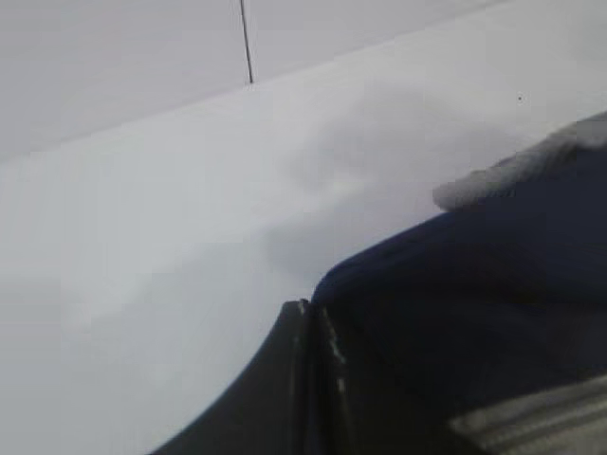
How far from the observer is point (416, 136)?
0.38m

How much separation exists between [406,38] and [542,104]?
16.4 centimetres

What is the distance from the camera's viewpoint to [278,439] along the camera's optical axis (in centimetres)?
6.4

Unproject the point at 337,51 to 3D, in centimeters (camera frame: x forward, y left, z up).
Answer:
(47.6, -3.1, 16.6)

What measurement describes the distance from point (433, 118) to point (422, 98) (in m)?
0.03

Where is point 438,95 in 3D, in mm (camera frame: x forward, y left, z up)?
(428, -121, 109)

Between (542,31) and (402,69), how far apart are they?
205 millimetres

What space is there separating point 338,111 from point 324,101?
0.02 m

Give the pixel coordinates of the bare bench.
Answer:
(191, 209)

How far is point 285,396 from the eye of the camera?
0.248 ft

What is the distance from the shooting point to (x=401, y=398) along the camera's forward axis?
7.5 centimetres

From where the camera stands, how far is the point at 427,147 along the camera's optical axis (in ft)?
1.21

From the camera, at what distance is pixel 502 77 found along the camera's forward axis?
45.8 centimetres

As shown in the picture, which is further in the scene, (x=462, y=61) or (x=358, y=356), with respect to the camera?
(x=462, y=61)

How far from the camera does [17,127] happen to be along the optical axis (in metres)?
0.35

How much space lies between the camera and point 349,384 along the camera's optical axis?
0.08 meters

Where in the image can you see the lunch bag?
[474,312]

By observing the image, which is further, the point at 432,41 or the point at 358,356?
the point at 432,41
